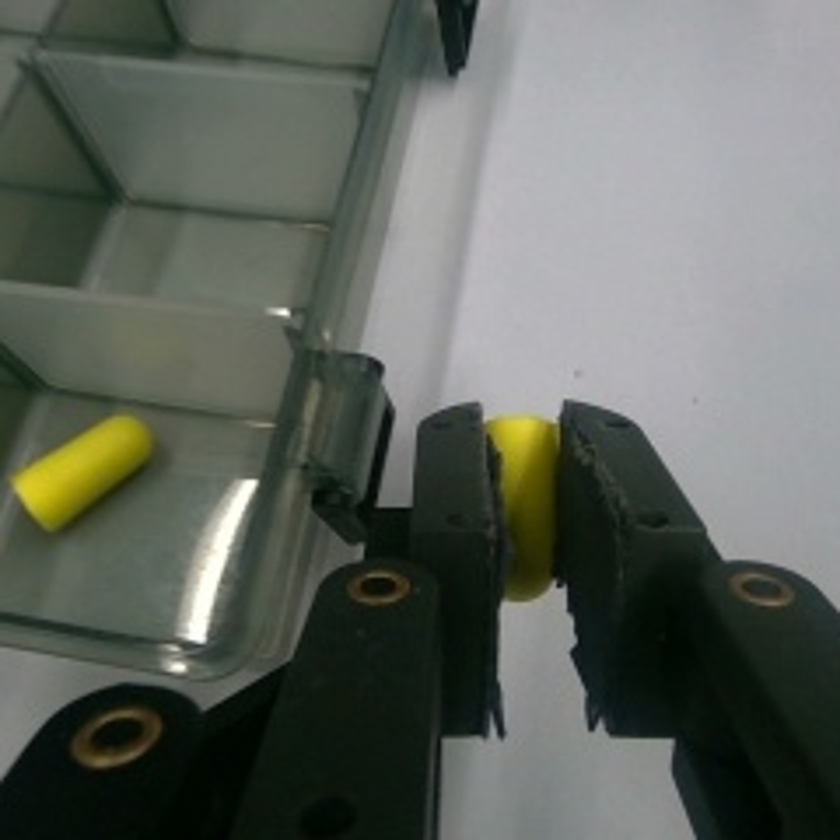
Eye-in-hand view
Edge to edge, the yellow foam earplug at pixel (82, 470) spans 0.012 metres.
